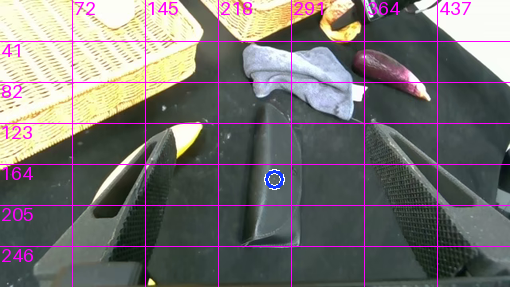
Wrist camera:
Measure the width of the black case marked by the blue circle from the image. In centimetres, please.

~6.1 cm

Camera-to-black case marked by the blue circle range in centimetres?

~29.5 cm

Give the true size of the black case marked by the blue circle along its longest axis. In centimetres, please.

~16.6 cm

